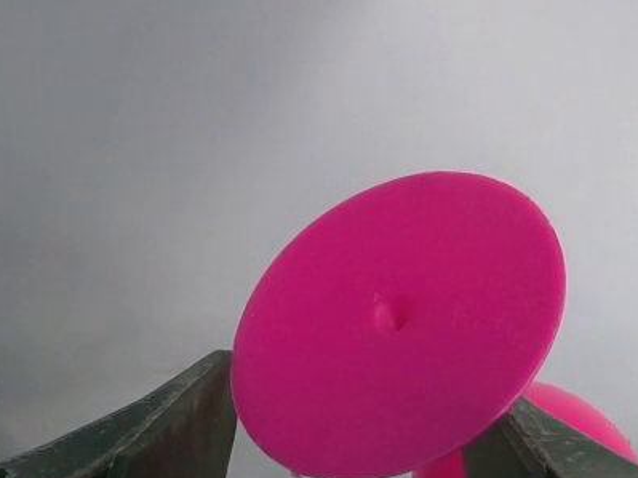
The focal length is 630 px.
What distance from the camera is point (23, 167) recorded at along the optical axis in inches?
27.70

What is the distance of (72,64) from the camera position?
68.7cm

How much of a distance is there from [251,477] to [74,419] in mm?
216

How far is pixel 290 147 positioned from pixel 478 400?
0.587 m

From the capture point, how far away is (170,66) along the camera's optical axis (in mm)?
675

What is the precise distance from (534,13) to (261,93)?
0.967 feet

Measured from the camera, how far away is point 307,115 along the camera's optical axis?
26.19 inches

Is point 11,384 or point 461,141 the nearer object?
point 461,141

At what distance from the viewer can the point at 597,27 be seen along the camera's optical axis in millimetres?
651

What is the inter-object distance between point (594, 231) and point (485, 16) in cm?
25.9

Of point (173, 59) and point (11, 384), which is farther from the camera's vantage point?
point (11, 384)

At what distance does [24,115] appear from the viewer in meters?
0.698

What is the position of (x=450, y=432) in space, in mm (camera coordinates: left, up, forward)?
(-22, -32, 99)

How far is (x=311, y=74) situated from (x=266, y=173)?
0.111 metres

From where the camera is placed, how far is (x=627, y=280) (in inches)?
27.05

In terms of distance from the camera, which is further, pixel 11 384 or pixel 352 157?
pixel 11 384

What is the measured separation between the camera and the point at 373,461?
0.104 meters

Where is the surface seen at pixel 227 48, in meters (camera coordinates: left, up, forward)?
(0.091, 0.193, 0.667)

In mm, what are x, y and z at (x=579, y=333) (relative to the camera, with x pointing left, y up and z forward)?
(-303, -109, 698)

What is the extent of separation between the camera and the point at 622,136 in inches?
26.15

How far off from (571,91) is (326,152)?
0.881ft
